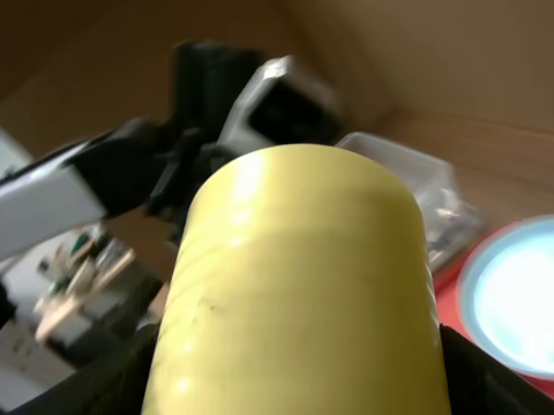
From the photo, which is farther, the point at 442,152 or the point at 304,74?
the point at 442,152

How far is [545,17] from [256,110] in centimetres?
41.5

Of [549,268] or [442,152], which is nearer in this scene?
[549,268]

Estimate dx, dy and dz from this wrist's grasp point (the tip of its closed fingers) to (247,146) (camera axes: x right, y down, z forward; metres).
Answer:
(-0.022, -0.071, 0.129)

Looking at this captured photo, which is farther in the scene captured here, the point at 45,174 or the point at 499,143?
the point at 499,143

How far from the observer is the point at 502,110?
607mm

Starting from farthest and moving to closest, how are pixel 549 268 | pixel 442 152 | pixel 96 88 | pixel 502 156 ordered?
pixel 96 88 > pixel 442 152 > pixel 502 156 > pixel 549 268

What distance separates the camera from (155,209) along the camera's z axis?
24.1cm

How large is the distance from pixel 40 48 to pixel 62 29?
0.061 metres

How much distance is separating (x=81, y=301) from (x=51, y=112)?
63.04 inches

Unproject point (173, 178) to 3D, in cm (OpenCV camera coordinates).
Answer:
(-6.4, -1.8, 23.8)

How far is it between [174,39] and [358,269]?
35.61 inches

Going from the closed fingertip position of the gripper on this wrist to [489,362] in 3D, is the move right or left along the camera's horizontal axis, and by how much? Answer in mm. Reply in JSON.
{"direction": "right", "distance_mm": 37}

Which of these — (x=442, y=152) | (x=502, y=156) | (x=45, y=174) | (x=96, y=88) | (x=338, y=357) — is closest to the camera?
(x=338, y=357)

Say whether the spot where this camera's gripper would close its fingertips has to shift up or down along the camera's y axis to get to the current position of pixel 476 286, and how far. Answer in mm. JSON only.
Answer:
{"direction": "down", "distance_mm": 63}

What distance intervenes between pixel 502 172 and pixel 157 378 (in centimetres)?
62.7

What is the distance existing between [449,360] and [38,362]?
0.453m

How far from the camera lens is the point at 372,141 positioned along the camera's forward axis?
71.3 centimetres

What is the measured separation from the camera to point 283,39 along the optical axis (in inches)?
36.33

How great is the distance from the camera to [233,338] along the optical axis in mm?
69

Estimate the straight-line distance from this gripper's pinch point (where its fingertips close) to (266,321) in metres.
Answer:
0.030

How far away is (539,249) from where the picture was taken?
42.4 cm

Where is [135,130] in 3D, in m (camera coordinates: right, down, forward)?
(-0.106, -0.058, 0.288)

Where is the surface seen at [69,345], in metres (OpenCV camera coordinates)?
(-1.321, 0.882, 2.452)

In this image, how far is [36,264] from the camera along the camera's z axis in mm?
2441

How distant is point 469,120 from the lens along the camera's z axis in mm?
717

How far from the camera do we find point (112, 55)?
830 millimetres
